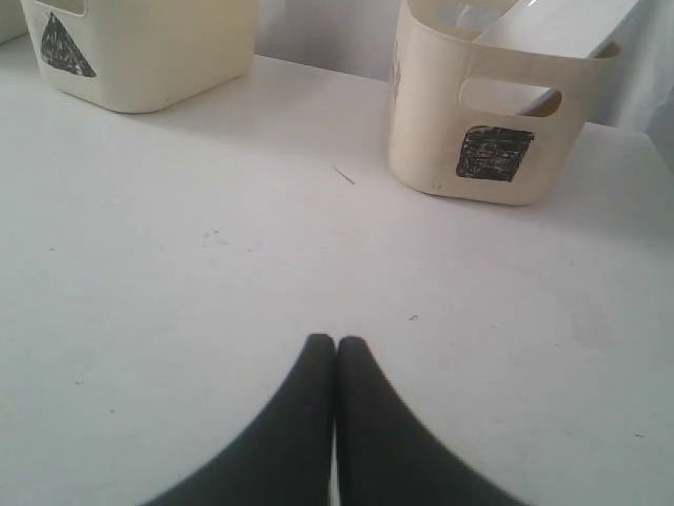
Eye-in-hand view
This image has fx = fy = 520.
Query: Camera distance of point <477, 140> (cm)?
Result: I'd estimate 43.6 cm.
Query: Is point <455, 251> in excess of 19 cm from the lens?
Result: yes
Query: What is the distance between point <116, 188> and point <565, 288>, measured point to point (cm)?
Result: About 37.4 cm.
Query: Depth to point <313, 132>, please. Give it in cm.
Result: I'd say 57.7 cm.
